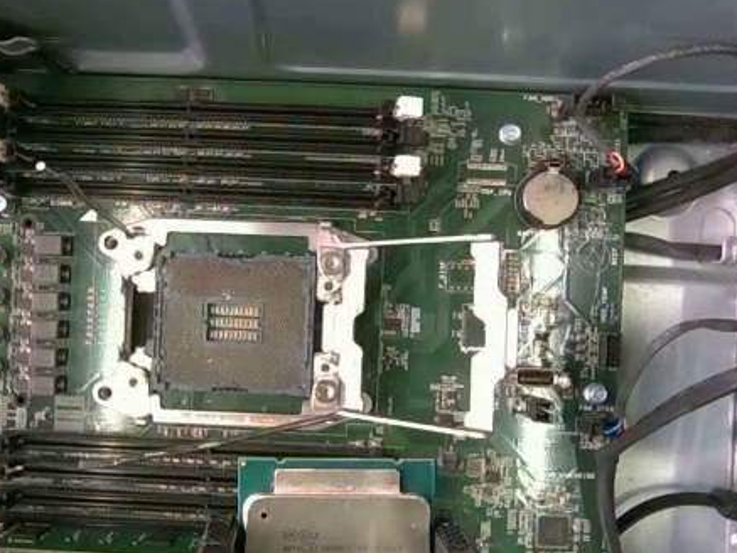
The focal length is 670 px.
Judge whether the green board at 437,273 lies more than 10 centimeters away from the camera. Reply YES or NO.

YES

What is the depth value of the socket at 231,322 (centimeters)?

The socket at 231,322 sits about 24 centimeters away.

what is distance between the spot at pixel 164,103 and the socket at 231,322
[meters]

Approximately 0.08 meters.

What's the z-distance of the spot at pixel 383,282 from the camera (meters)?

Maybe 0.25 meters.

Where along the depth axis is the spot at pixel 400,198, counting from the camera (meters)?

Around 0.24 meters.

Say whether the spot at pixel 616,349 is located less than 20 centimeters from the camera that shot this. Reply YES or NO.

NO

